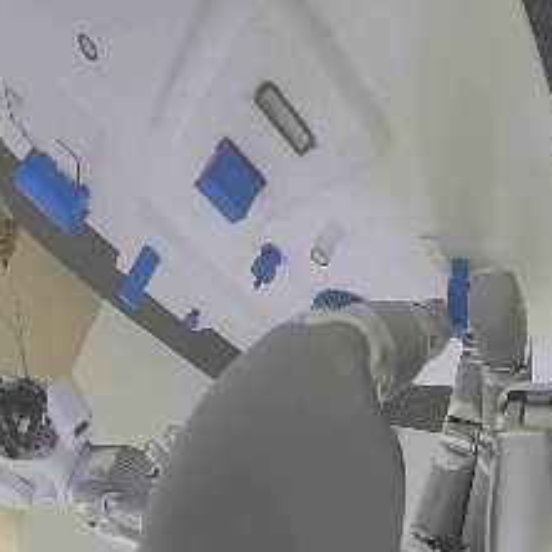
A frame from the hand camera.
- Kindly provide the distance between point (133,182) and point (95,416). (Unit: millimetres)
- about 1347 mm
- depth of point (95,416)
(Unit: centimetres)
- about 130.1 cm
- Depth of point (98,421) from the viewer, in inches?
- about 51.2 in
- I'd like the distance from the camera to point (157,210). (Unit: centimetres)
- about 23.8 cm
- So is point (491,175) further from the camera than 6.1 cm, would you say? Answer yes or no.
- yes
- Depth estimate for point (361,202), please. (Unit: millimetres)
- about 136 mm
